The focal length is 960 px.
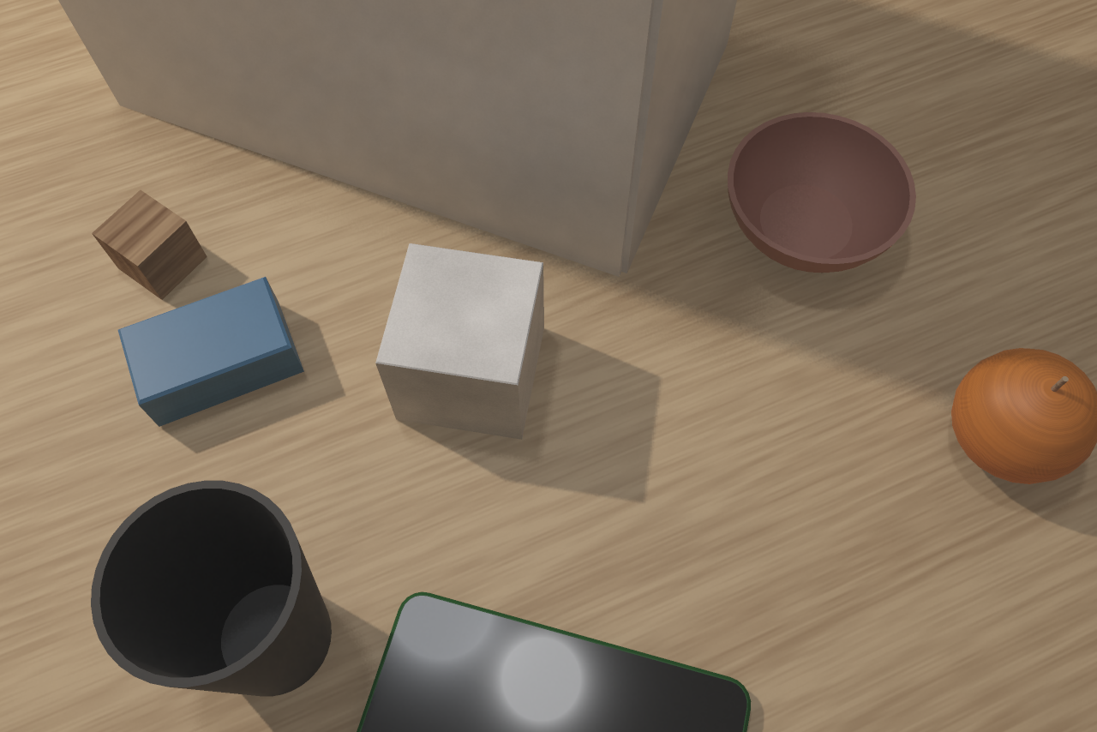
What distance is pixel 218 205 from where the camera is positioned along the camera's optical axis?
0.521 meters

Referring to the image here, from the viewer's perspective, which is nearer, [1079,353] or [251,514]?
[251,514]

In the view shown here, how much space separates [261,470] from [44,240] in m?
0.186

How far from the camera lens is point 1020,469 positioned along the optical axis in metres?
0.417

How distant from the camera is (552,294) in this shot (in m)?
0.496

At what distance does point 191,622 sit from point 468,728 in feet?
0.394

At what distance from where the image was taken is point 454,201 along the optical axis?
0.500 m

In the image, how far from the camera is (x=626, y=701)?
39.9cm

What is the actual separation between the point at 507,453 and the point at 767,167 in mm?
209

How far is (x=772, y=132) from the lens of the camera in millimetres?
504

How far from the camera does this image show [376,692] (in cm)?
40.1

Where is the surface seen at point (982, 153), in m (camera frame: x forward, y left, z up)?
(0.535, -0.241, 0.118)

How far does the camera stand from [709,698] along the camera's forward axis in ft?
1.310

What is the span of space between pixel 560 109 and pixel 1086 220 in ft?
1.001

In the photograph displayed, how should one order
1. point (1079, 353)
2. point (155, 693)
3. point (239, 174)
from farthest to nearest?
point (239, 174) > point (1079, 353) > point (155, 693)

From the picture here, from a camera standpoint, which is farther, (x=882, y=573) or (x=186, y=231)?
(x=186, y=231)

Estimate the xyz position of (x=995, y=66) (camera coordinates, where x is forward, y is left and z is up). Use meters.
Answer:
(0.564, -0.262, 0.175)
